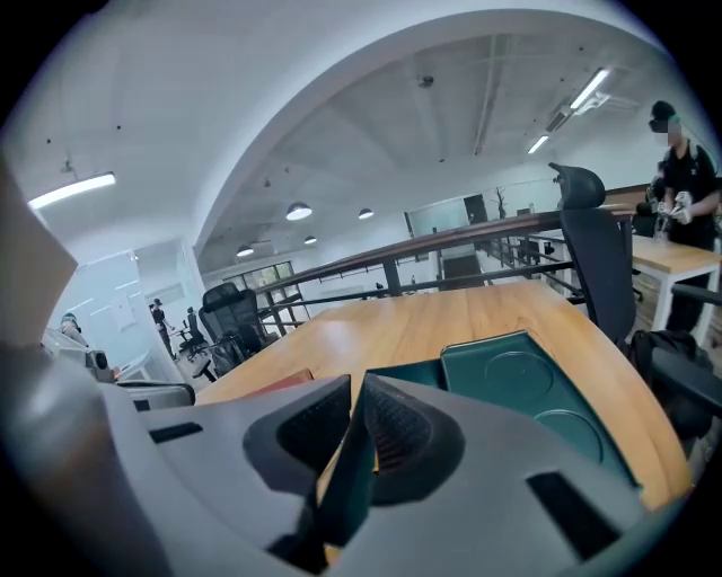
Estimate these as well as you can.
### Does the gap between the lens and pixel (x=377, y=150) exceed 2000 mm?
Yes.

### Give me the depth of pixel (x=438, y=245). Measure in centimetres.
About 71.1 cm.

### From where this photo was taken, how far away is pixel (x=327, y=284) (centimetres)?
About 703.8 cm.

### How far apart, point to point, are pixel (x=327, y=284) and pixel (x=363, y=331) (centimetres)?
About 664.6 cm.

